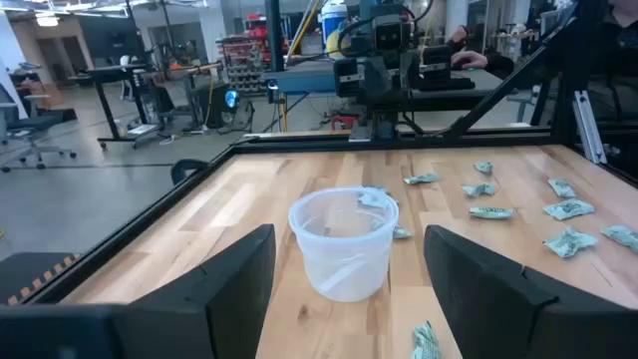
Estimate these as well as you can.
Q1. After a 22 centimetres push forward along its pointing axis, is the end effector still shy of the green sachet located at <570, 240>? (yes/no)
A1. No

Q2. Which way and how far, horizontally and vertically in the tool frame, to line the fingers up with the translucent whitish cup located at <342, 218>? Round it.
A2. 1 centimetre to the right, 7 centimetres down

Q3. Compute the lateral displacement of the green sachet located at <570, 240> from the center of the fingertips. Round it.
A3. 22 centimetres to the right

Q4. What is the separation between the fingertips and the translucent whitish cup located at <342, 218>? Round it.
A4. 17 centimetres

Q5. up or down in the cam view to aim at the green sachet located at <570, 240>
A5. Down

